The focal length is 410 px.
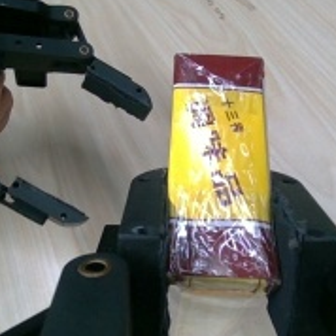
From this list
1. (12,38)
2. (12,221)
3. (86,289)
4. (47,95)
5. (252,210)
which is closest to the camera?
(86,289)

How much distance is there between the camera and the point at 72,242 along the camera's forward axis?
0.280 m

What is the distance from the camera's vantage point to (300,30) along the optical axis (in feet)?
1.089

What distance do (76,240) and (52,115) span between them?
121 mm

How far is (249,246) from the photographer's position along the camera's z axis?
8.0 centimetres

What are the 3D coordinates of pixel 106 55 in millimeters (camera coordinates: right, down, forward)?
(-55, -101, 371)

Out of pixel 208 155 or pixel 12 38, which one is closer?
pixel 208 155

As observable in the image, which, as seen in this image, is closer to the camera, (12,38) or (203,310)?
(203,310)

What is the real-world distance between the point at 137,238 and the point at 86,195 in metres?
0.233

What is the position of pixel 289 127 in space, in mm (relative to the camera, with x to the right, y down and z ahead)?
(85, -28, 287)

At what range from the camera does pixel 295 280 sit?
73mm

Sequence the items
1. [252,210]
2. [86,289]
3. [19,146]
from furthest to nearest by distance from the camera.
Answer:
1. [19,146]
2. [252,210]
3. [86,289]

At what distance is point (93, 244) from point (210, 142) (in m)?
0.203

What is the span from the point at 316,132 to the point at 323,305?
0.224 m

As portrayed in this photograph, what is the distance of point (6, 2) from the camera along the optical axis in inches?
8.45

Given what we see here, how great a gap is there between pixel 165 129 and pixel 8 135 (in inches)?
5.42

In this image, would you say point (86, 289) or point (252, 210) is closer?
point (86, 289)

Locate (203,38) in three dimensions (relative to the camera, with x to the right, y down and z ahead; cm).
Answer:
(3.0, -11.1, 35.3)

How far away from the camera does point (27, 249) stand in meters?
0.286

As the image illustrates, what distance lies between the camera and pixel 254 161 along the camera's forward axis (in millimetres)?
89

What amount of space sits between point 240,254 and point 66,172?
251 mm

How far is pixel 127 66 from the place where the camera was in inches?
14.07

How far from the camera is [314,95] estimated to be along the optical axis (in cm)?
29.7
